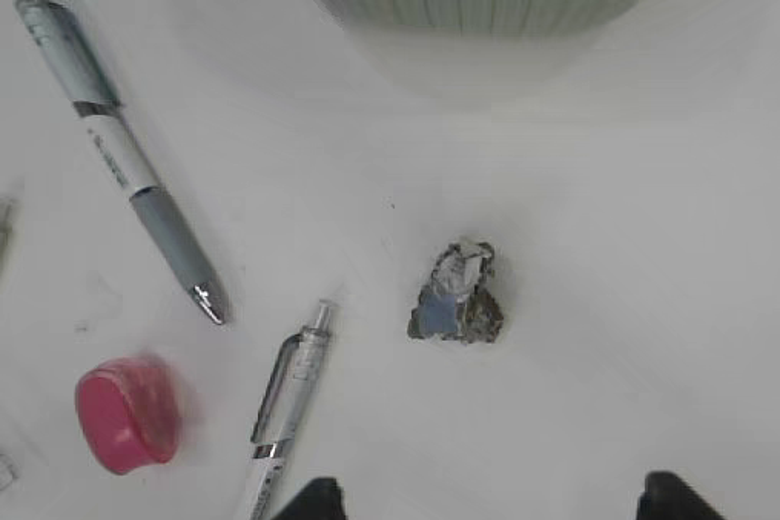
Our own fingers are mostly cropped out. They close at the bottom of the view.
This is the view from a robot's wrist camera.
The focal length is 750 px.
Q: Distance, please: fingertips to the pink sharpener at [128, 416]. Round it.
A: 0.18 m.
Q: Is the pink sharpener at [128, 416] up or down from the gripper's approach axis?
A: Down.
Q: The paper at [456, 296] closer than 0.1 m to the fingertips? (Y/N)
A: N.
